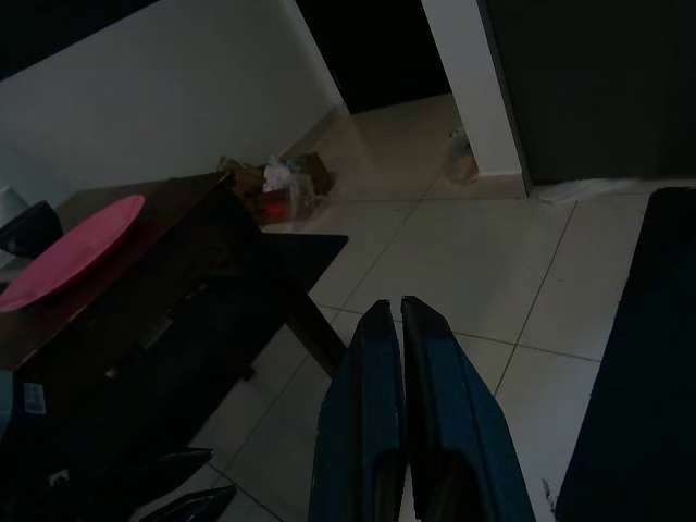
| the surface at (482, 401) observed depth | 7.0cm |
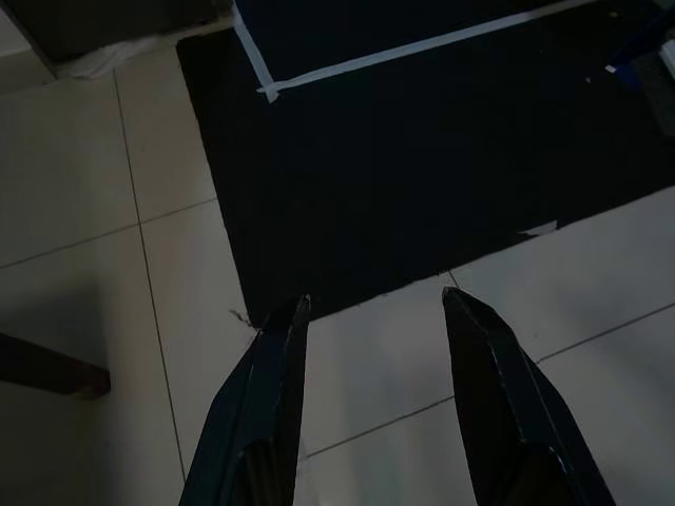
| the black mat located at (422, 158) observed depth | 97.1cm |
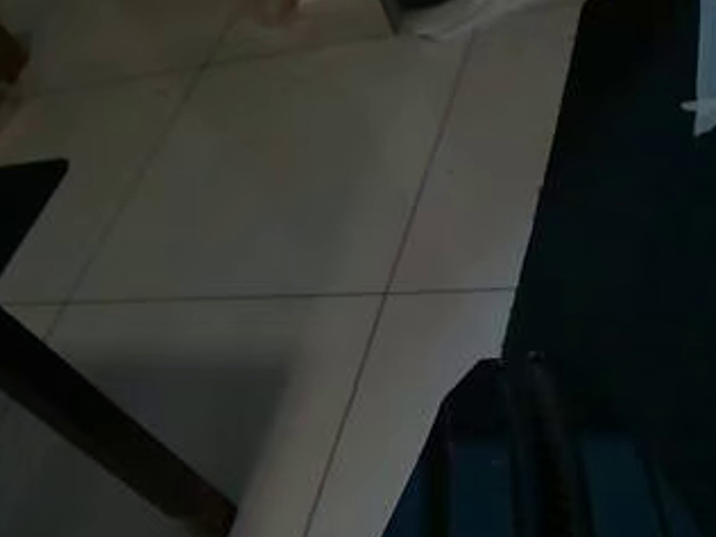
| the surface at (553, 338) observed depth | 101.0cm |
